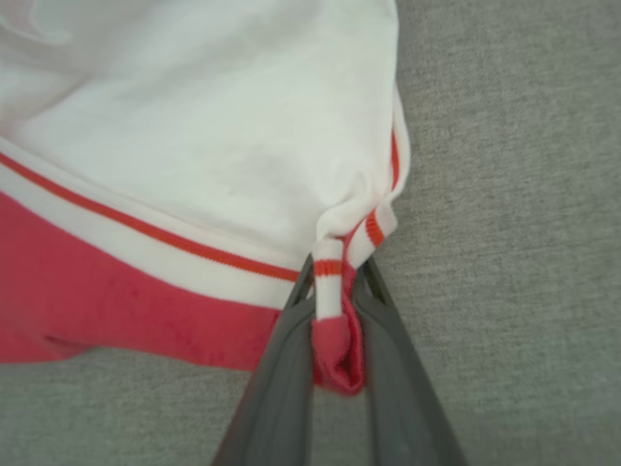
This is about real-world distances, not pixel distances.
(1) Can you estimate how far the spot at pixel (132, 359) is from the spot at pixel (464, 430)? Reply in plain English.
Solution: approx 105 millimetres
(2) Any idea how far the spot at pixel (298, 244) is from the spot at pixel (437, 342)? Reply in plain English.
Solution: Just about 49 millimetres.
(3) Would the spot at pixel (165, 444) be more than 50 millimetres from the camera in this shot? Reply YES or NO.
Solution: YES
(4) Estimate depth: the spot at pixel (238, 92). Reply in plain English.
Solution: It's roughly 104 millimetres from the lens.
(5) what is distance of the spot at pixel (132, 359) to the camera
Reply in plain English.
Solution: 106 millimetres from the camera.
(6) Compute the depth of the spot at pixel (482, 263) in camera coordinates. Reply in plain English.
Solution: Its depth is about 91 millimetres.
(7) What is the true 3D distance from the spot at pixel (165, 444) to the spot at pixel (238, 92)? Reply in plain English.
Solution: roughly 116 millimetres
